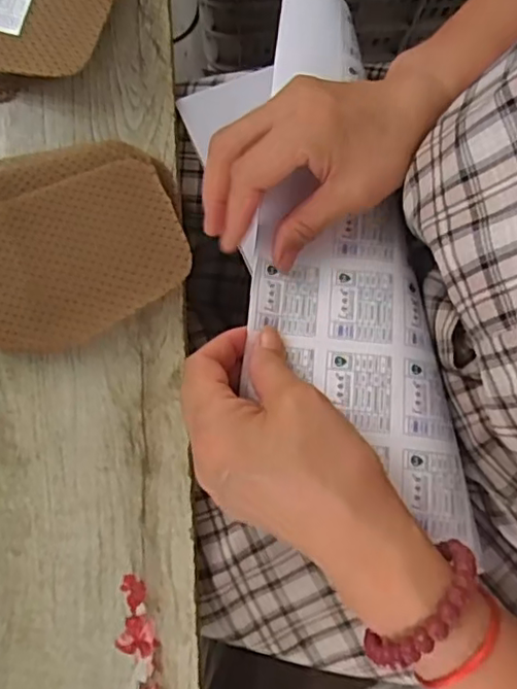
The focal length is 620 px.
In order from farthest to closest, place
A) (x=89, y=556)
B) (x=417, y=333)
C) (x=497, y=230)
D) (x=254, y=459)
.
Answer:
(x=89, y=556), (x=417, y=333), (x=254, y=459), (x=497, y=230)

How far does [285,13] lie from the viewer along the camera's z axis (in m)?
0.38

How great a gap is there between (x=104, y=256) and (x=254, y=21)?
60.5 centimetres

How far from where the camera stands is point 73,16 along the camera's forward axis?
345 mm

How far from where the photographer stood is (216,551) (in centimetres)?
37.5

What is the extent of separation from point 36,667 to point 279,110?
1.058ft

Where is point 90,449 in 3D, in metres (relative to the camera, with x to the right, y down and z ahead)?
(-0.097, 0.057, 0.367)

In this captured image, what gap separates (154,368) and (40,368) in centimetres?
6.7

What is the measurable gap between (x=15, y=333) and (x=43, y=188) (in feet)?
0.28

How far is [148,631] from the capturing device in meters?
0.36

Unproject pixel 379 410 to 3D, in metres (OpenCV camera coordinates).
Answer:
(0.060, 0.030, 0.319)

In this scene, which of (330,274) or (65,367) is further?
(65,367)

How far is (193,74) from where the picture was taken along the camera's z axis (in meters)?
0.94

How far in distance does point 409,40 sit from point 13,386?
83.2 cm

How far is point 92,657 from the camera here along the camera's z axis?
361mm

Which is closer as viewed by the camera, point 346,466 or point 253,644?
point 346,466

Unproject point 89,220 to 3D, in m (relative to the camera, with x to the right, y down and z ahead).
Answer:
(-0.098, -0.073, 0.348)

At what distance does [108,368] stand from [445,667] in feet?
0.73

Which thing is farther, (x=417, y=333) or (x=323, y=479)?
(x=417, y=333)

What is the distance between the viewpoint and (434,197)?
0.27m

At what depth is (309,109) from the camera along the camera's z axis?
0.28m

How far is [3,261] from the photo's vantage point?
1.130 ft

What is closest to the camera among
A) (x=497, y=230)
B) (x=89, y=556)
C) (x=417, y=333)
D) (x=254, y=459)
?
(x=497, y=230)
